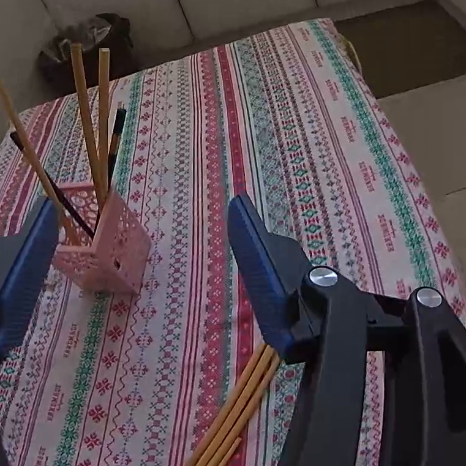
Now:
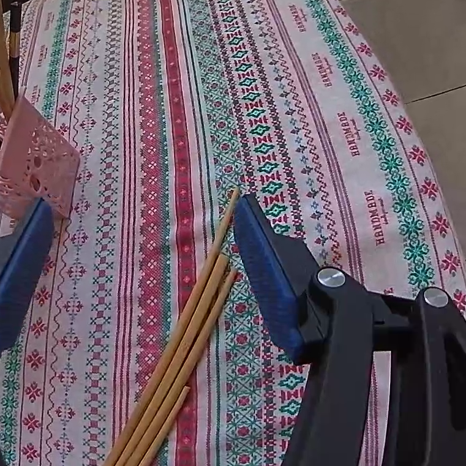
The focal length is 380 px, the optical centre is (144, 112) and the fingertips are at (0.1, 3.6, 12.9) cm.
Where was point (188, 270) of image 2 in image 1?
[246, 343]
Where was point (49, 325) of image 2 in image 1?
[114, 384]
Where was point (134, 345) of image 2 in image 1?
[194, 403]
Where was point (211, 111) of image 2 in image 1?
[271, 210]
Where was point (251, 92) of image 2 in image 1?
[306, 195]
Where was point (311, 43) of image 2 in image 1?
[358, 153]
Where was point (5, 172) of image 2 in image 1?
[96, 254]
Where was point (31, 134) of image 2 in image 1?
[118, 220]
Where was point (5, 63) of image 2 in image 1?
[104, 159]
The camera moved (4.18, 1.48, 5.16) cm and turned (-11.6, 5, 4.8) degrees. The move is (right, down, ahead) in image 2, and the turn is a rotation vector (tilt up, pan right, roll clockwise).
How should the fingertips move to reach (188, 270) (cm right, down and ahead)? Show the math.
Match in image 1: (246, 343)
Lens distortion: too large to triangulate
Estimated depth ≈ 25.1 cm
Right of the camera ≈ 3.1 cm
Down from the camera ≈ 11.2 cm
Offset = (right, down, depth) - fingertips = (3.1, 11.2, 25.1) - (0.1, 3.6, 12.9) = (3.0, 7.6, 12.2) cm
Between the fingers? no
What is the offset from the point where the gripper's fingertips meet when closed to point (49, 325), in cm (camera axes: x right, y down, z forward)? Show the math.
Match in image 1: (114, 384)
Lens distortion: too large to triangulate
Estimated depth ≈ 26.2 cm
Right of the camera ≈ -7.6 cm
Down from the camera ≈ 17.0 cm
Offset = (right, down, depth) - fingertips = (-7.6, 17.0, 26.2) - (0.1, 3.6, 12.9) = (-7.7, 13.4, 13.3) cm
Between the fingers? no
